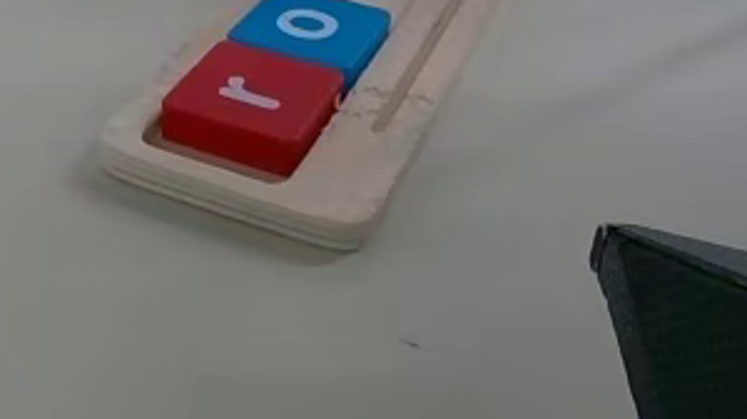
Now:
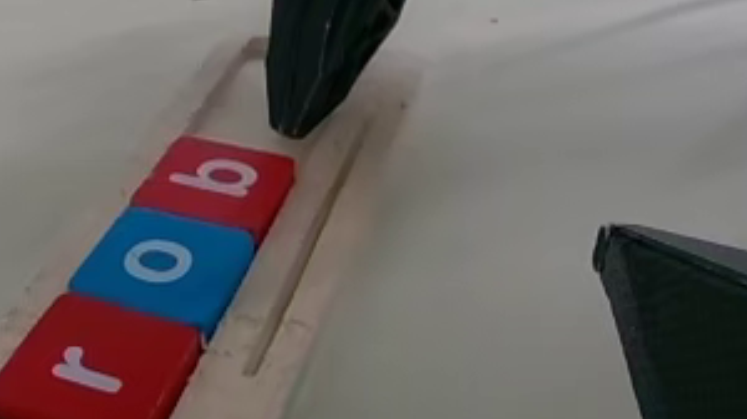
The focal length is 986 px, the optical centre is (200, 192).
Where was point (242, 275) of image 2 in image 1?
[371, 53]
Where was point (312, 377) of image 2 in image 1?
[432, 142]
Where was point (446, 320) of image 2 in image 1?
[557, 111]
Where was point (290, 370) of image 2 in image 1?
[414, 131]
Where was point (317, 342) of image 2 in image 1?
[437, 117]
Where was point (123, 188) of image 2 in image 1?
out of view
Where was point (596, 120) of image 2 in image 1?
out of view
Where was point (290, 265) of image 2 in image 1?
[412, 54]
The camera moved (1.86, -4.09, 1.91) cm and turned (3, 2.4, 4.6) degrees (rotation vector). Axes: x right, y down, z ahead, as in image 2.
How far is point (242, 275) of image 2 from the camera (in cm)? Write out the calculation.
Match in image 1: (371, 53)
Lens distortion: small
With the camera's turn undone = (371, 53) rotated by (-3, -2.4, -4.6) degrees = (318, 95)
Shift in y = 95 - 275 = -180 px
Pixels from centre = 95 - 192 = -97 px
Depth = (focal length * move down - pixels from centre * move ahead) / shift = (986 * (-4.09) - (-97) * 1.91) / (-180) = (-4032.74 - (-185.27)) / (-180) = -3847.47 / (-180) = 21.4 cm
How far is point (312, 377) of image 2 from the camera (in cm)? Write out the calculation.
Match in image 1: (432, 142)
Lens distortion: small
With the camera's turn undone = (432, 142) rotated by (-3, -2.4, -4.6) degrees = (386, 177)
Shift in y = 177 - 377 = -200 px
Pixels from centre = 177 - 192 = -15 px
Depth = (focal length * move down - pixels from centre * move ahead) / shift = (986 * (-4.09) - (-15) * 1.91) / (-200) = (-4032.74 - (-28.65)) / (-200) = -4004.09 / (-200) = 20.0 cm
